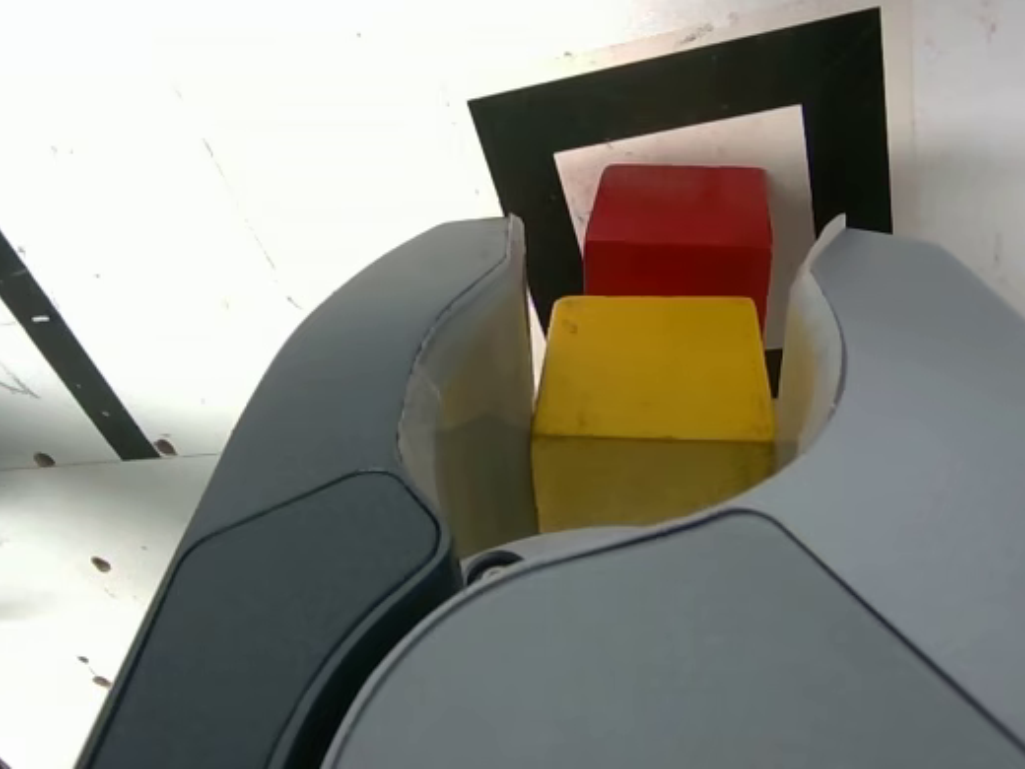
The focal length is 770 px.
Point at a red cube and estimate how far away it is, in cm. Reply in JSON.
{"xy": [673, 227], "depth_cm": 16.8}
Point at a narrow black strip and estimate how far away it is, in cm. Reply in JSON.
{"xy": [64, 359], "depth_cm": 28.0}
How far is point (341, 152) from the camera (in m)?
0.211
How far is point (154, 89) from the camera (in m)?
0.212
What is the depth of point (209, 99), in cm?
21.0
